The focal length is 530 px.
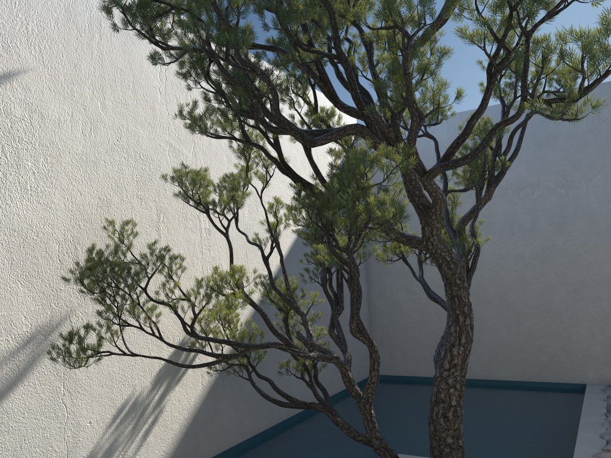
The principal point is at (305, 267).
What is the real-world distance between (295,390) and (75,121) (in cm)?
276

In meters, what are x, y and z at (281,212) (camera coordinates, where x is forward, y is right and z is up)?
(4.52, -0.20, 0.47)

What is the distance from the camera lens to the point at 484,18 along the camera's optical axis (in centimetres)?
166

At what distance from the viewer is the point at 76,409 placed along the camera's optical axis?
8.86 feet

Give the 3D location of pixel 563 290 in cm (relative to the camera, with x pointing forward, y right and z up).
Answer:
(500, 244, -22)

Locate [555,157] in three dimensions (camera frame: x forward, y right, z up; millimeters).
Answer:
(5004, 2368, 1039)

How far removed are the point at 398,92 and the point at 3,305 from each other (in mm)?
1965

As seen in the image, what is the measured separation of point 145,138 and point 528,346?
4.02 m

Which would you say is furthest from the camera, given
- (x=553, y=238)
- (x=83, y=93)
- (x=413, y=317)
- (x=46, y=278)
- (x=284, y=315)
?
(x=413, y=317)

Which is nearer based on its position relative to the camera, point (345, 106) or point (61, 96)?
point (345, 106)

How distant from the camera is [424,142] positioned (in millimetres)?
5634

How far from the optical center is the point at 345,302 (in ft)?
18.0

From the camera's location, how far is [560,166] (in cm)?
498

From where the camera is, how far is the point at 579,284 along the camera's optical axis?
4.93 meters

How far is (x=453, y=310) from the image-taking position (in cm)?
263

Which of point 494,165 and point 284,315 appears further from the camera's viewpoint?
point 284,315

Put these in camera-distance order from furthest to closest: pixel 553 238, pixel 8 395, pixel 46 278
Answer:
1. pixel 553 238
2. pixel 46 278
3. pixel 8 395

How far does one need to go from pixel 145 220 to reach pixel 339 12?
5.37 ft

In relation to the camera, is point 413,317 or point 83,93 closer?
point 83,93

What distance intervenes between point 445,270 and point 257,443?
211cm

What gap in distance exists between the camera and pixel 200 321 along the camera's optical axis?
10.5 ft

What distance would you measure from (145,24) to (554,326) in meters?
4.54

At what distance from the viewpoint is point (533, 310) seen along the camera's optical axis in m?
5.13
